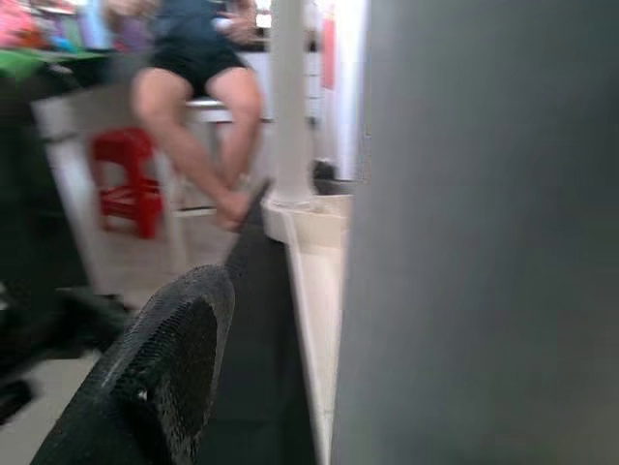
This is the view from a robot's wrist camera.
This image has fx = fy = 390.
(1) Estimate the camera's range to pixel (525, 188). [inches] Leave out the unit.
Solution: 2.5
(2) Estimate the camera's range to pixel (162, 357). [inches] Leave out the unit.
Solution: 2.5
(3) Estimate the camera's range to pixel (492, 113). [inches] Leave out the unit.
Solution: 2.5
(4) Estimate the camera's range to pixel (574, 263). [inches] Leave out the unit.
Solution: 1.8
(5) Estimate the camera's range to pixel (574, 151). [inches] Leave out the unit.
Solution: 2.4
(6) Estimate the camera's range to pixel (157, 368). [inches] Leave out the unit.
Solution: 2.5
